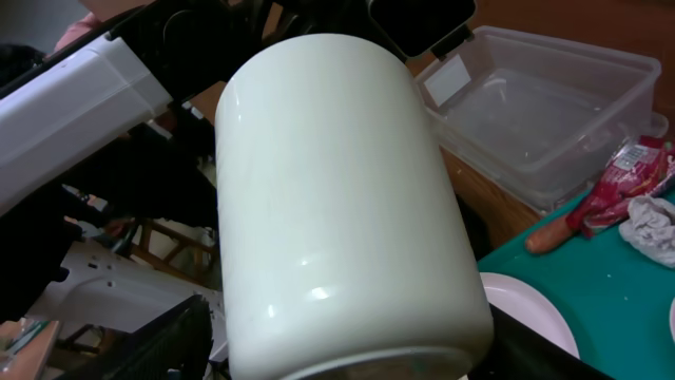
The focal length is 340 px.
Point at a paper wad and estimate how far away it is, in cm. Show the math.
Location: (654, 226)
Opposite edges: (646, 196), (646, 255)
Span in the image = 255 - 196 = 59 px
Actual span ≈ 5.9 cm
Depth = focal length * actual span / span in the image = 340 * 5.9 / 59 = 34.0 cm
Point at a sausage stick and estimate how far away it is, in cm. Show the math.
Location: (548, 238)
Opposite edges: (527, 249), (568, 226)
Span in the image = sqrt((568 - 527)^2 + (249 - 226)^2) = 47 px
Actual span ≈ 5.3 cm
Depth = focal length * actual span / span in the image = 340 * 5.3 / 47 = 38.3 cm
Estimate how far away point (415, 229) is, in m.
0.071
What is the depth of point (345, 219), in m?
0.070
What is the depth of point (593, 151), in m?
0.394
